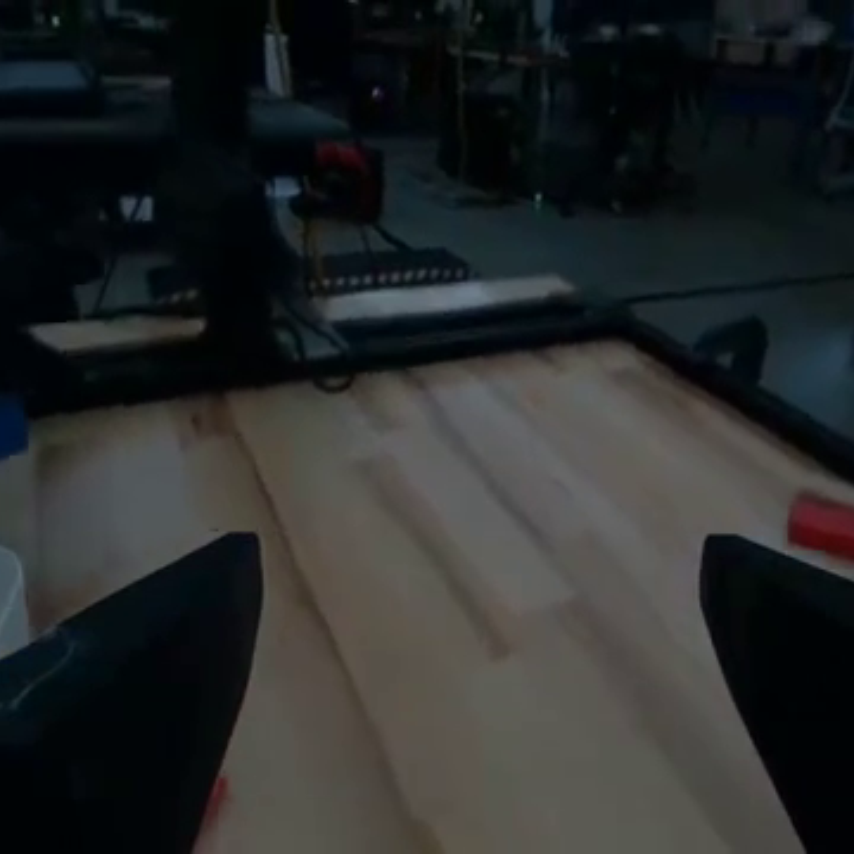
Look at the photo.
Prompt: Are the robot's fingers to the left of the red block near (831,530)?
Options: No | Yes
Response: Yes

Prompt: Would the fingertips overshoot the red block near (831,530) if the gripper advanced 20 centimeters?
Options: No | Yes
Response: No

